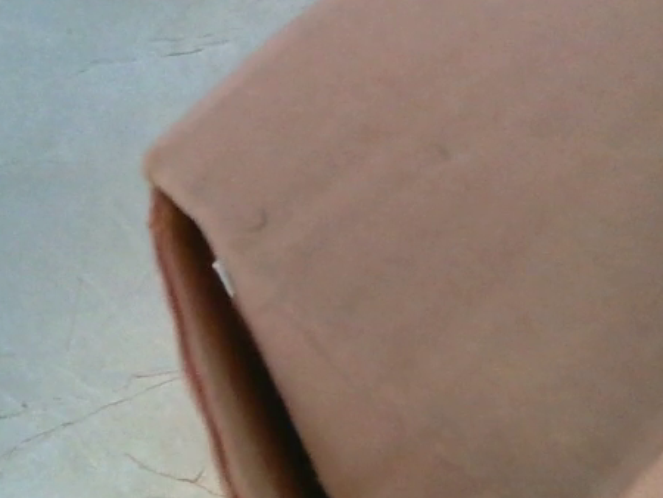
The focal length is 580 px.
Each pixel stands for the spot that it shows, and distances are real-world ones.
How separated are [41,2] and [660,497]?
206 millimetres

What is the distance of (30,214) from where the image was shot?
13.8 centimetres

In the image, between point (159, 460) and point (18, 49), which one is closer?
point (159, 460)

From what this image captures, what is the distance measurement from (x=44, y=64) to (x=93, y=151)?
1.05 inches

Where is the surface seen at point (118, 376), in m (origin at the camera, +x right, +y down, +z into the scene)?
(-0.048, 0.029, 0.130)

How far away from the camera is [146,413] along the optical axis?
0.422 feet

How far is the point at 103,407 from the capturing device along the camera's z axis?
0.419ft

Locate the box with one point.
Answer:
(479, 258)

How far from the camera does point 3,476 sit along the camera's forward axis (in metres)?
0.12

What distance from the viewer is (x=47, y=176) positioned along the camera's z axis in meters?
0.14

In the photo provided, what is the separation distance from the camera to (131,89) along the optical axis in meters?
0.15

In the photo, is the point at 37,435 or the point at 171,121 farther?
the point at 171,121

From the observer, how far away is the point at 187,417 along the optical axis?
5.10 inches

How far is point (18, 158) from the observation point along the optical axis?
142 millimetres

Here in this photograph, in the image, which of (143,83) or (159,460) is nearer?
(159,460)

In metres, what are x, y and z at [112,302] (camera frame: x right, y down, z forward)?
(-0.051, 0.013, 0.135)

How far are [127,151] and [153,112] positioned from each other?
1.2 centimetres

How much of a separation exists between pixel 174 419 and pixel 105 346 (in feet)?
0.07
